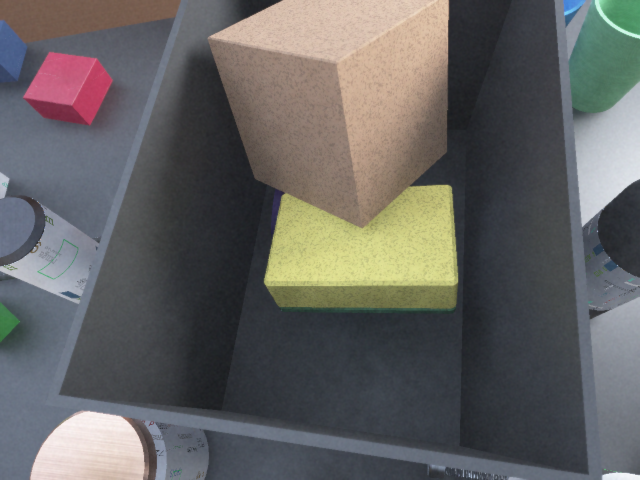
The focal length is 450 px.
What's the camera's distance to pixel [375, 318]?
About 0.392 meters
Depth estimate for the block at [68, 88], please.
About 0.480 meters
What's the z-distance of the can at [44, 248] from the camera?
About 0.312 meters
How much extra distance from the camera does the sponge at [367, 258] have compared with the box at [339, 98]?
About 0.049 meters
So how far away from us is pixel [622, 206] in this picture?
About 0.265 meters
